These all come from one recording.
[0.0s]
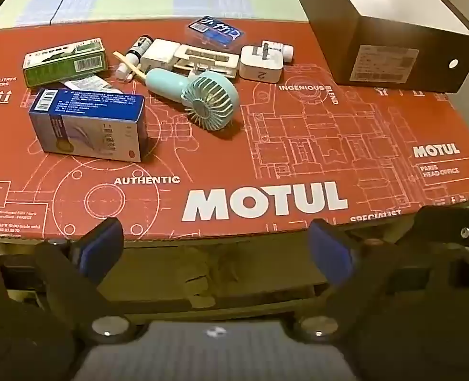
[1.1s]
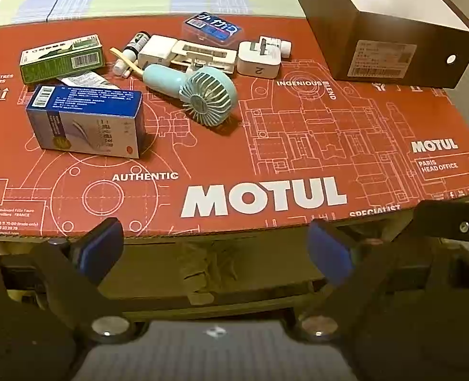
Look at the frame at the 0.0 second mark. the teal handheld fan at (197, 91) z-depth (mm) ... 374
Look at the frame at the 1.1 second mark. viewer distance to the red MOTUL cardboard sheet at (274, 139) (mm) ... 410
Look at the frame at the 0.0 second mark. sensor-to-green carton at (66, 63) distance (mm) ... 401
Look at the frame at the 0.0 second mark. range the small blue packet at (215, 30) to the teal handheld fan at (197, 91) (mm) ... 165
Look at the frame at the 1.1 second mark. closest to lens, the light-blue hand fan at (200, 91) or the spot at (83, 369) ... spot at (83, 369)
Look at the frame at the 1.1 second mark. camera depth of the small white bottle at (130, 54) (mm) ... 439
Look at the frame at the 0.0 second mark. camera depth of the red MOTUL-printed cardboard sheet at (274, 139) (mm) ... 415
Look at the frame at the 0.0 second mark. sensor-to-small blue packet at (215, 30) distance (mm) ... 481
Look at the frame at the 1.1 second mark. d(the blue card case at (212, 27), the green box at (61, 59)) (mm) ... 221
